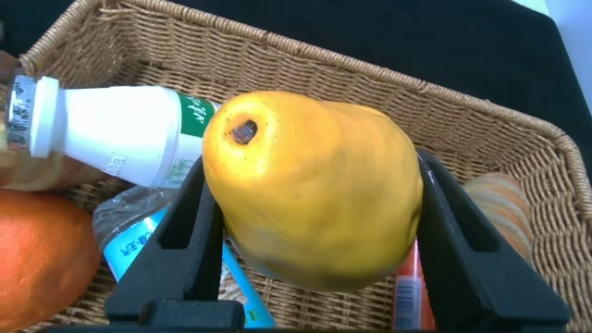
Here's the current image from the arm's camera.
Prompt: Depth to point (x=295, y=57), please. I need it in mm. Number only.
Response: 241

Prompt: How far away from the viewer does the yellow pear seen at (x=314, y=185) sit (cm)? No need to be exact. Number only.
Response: 7

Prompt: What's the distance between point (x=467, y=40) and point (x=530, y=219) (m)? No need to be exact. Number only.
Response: 0.26

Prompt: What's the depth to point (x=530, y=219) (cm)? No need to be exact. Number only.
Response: 23

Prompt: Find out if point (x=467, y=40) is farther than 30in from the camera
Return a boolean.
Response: False

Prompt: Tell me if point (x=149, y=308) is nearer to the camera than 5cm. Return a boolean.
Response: False

